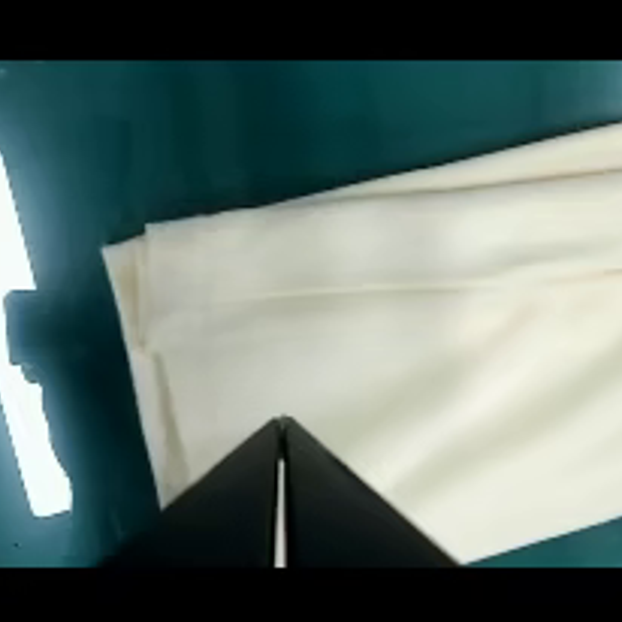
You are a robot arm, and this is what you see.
1. So how far away from us is the spot at pixel (x=179, y=451) in this picture? In mm, please. Answer in JSON.
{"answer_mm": 248}
2. Say the depth of the spot at pixel (x=43, y=490). In mm, please. Answer in JSON.
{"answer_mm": 240}
3. In the actual world, the spot at pixel (x=427, y=252) is how far from the spot at pixel (x=28, y=548)? In mm, please. Answer in JSON.
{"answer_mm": 171}
4. How far do you reckon the spot at pixel (x=155, y=369) is from the spot at pixel (x=43, y=490)? In mm, please. Answer in JSON.
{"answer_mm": 55}
5. Camera distance of the spot at pixel (x=427, y=252)? In mm, please. Answer in JSON.
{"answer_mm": 257}
6. distance the spot at pixel (x=403, y=439) and the spot at pixel (x=179, y=451)
In mm, please. Answer in JSON.
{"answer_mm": 81}
7. What depth does the camera see the spot at pixel (x=155, y=110) at? In mm, please. Answer in JSON.
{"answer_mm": 231}
8. Find the distance between the spot at pixel (x=28, y=548) and the camera. In mm, please. Answer in JSON.
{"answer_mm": 242}
